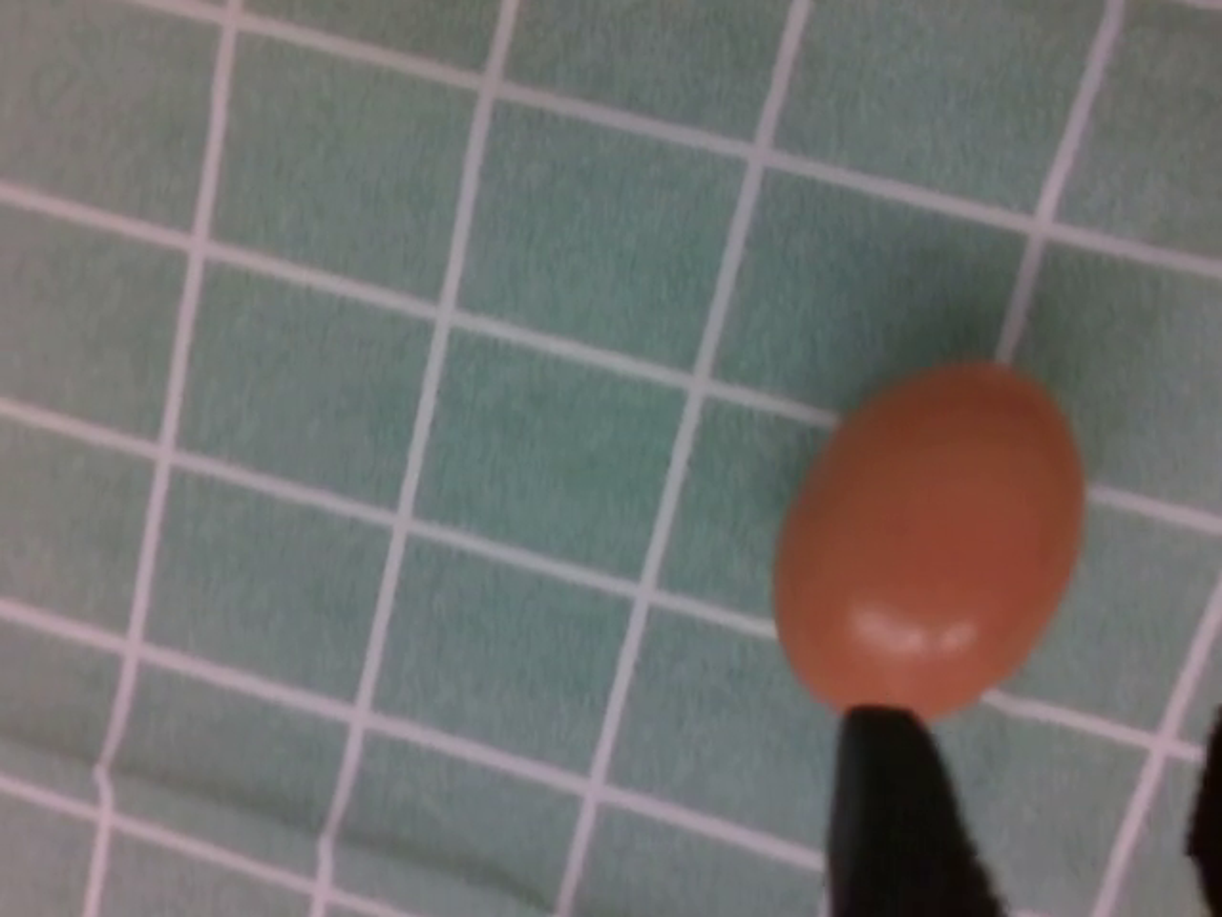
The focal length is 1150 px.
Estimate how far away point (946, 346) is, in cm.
20.0
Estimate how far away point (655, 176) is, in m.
0.20
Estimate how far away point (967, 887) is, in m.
0.08
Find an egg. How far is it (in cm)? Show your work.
Pixel: (930, 533)
Edges: (847, 708), (1015, 373)
Span in the image = sqrt((1015 - 847)^2 + (708 - 373)^2) = 375 px
Actual span: about 5.7 cm
Distance = focal length * actual span / span in the image = 1150 * 5.7 / 375 = 17.5 cm
